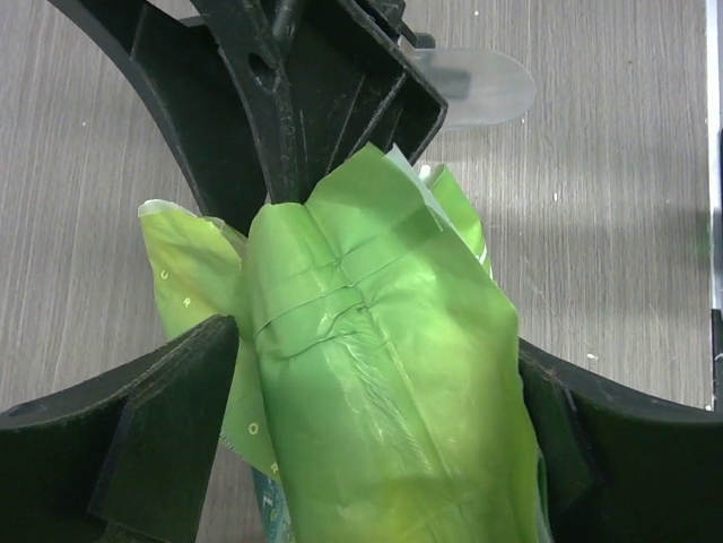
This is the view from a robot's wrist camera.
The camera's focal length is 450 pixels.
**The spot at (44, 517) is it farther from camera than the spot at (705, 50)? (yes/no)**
no

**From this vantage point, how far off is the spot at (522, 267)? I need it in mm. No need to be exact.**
approximately 349 mm

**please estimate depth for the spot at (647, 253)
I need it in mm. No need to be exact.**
approximately 354 mm

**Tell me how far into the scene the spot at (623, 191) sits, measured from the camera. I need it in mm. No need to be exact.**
approximately 359 mm

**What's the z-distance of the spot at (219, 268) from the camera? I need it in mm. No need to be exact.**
approximately 148 mm

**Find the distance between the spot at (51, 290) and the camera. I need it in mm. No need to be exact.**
approximately 334 mm

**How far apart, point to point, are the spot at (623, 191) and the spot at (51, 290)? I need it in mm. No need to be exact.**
approximately 457 mm

